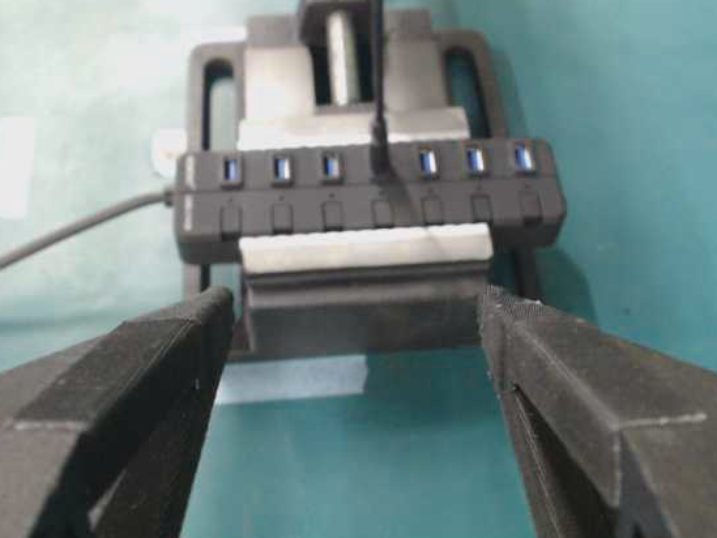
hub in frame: True
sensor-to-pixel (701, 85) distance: 0.467 m
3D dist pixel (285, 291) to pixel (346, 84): 0.117 m
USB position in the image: (380, 158)
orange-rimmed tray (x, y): Not found
